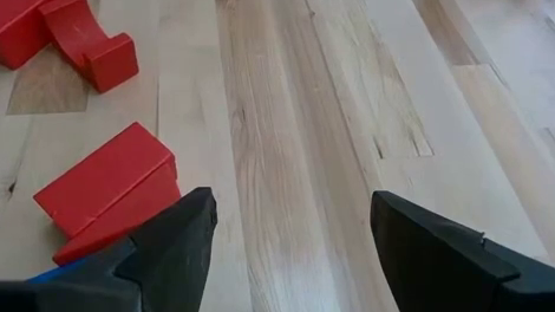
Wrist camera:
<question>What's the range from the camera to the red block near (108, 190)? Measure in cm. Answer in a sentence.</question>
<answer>The estimated depth of the red block near (108, 190) from the camera is 17.6 cm.</answer>
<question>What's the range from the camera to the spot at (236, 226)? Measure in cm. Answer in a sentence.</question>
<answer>The estimated depth of the spot at (236, 226) from the camera is 20.9 cm.</answer>
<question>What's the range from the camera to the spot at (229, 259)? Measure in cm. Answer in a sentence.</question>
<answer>The estimated depth of the spot at (229, 259) from the camera is 19.9 cm.</answer>
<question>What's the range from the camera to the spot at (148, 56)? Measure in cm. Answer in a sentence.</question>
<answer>The estimated depth of the spot at (148, 56) from the camera is 26.1 cm.</answer>
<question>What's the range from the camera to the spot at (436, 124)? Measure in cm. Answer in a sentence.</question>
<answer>The estimated depth of the spot at (436, 124) from the camera is 26.8 cm.</answer>
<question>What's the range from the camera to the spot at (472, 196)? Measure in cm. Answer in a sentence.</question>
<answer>The estimated depth of the spot at (472, 196) from the camera is 24.2 cm.</answer>
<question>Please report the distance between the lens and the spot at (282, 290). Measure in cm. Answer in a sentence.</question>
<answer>The range from the camera to the spot at (282, 290) is 19.6 cm.</answer>
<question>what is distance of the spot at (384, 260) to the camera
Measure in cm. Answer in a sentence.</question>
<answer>Along the camera's viewing axis, the spot at (384, 260) is 10.0 cm out.</answer>
